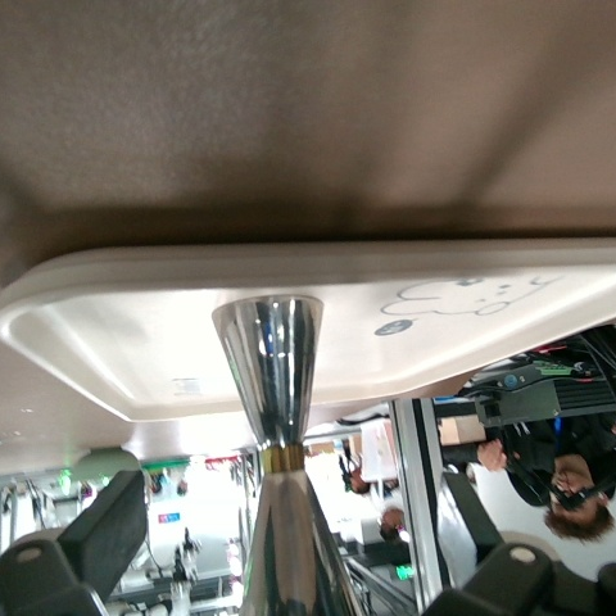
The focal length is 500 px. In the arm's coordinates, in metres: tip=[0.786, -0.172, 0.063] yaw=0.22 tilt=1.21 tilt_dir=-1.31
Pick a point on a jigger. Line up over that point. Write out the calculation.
Jigger: at (295, 570)
Spot straight below the gripper: (287, 459)
Offset right in the image ≈ 0.000 m
Offset up in the image ≈ 0.015 m, ignoring height (the point only appears below the landing spot because of the viewpoint)
Image right, in the arm's axes = (cos(yaw), sin(yaw)) = (cos(0.22), sin(0.22)) = (0.976, 0.218)
Image up, in the arm's axes = (-sin(yaw), cos(yaw)) = (-0.218, 0.976)
Move = offset right × image right + offset up × image up = 0.000 × (0.976, 0.218) + 0.015 × (-0.218, 0.976) = (-0.003, 0.015) m
Goal = tip + move = (0.786, -0.172) + (-0.003, 0.015) = (0.783, -0.157) m
Length of the move = √((-0.003)² + 0.015²) = 0.015 m
Already lined up (within 0.02 m)? 0.015 < 0.02, so yes
